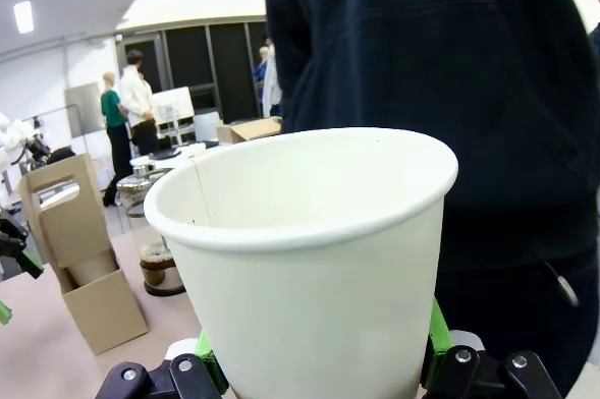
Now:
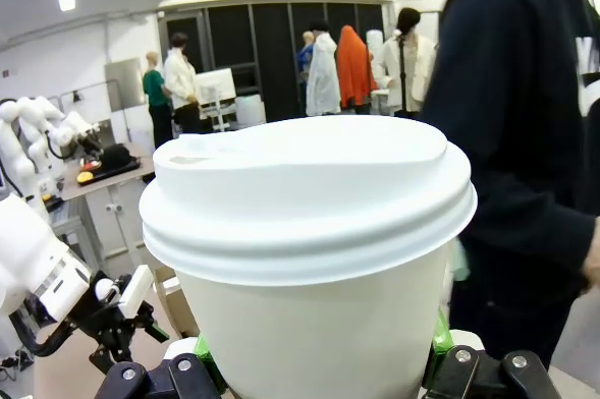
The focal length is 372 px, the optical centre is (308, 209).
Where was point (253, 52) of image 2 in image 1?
[211, 73]
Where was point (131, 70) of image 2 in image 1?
[91, 95]
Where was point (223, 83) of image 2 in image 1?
[181, 102]
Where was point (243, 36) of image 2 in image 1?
[201, 57]
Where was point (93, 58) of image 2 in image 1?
[52, 83]
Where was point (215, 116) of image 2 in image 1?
[173, 136]
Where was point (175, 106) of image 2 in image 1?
[132, 124]
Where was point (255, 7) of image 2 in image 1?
[212, 28]
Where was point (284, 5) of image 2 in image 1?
[241, 25]
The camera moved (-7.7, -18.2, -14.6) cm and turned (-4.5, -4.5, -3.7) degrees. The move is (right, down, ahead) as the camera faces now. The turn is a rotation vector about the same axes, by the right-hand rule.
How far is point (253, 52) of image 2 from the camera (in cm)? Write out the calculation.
Match in image 1: (211, 73)
Lens distortion: too large to triangulate
Estimated depth ~ 632.6 cm
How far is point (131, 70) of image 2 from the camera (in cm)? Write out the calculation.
Match in image 1: (91, 95)
Lens distortion: too large to triangulate
Estimated depth ~ 542.1 cm
